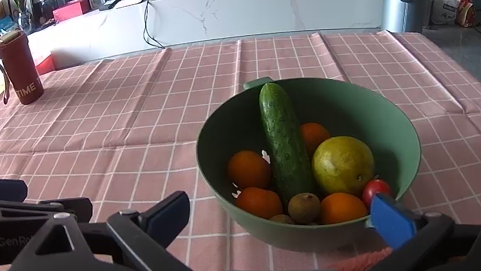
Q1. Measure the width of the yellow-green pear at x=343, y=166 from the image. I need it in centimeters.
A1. 6.0 centimeters

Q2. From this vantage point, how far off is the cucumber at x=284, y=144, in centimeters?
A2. 29.2 centimeters

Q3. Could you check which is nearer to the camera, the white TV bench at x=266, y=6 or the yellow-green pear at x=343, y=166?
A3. the yellow-green pear

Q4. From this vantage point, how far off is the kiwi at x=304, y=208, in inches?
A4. 9.6 inches

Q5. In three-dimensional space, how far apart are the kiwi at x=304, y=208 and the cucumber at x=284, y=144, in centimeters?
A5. 7.1 centimeters

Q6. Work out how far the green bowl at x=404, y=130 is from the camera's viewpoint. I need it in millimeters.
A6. 278 millimeters

